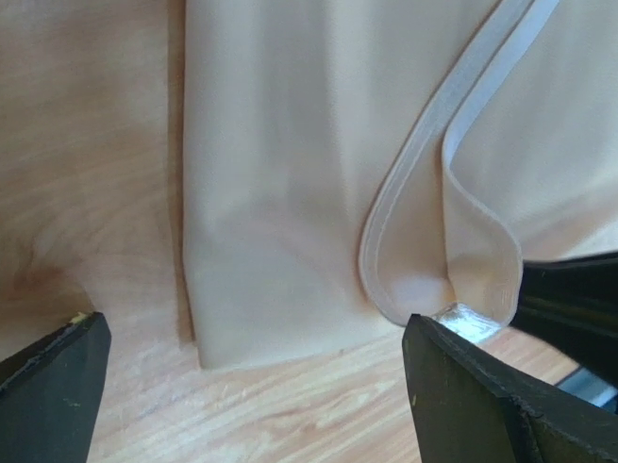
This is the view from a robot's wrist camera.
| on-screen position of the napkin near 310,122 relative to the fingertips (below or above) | Above. |
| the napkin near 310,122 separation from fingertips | 6 centimetres. |
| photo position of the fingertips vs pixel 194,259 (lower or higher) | Lower. |
